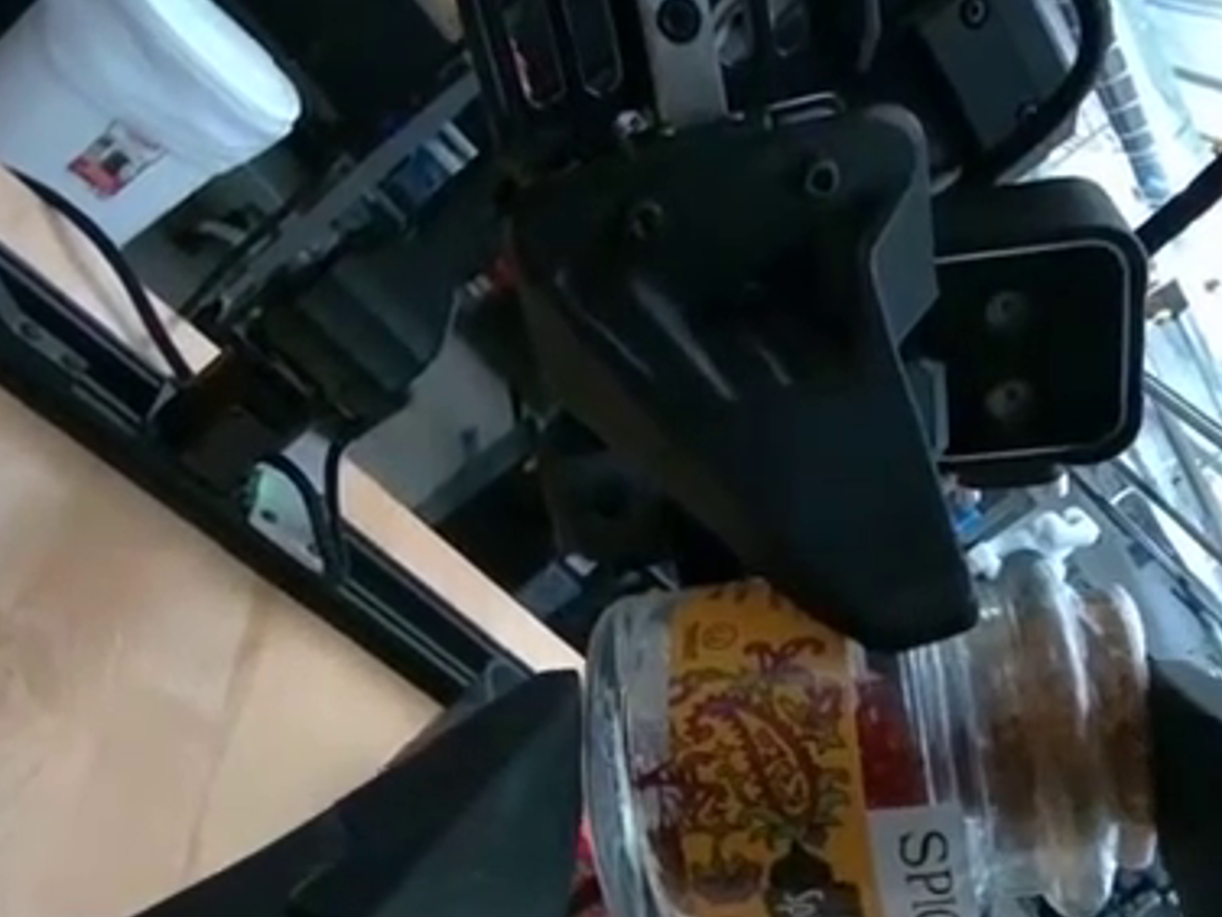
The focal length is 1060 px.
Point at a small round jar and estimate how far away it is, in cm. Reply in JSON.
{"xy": [846, 791], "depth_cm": 10.0}
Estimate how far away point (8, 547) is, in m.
0.416
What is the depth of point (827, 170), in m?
0.141
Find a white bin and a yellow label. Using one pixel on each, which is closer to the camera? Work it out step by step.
White bin: pixel (125, 99), depth ≈ 175.2 cm
Yellow label: pixel (765, 824), depth ≈ 10.1 cm
Depths: 10.1 < 175.2
Closer: yellow label
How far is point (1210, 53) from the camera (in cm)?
426.3
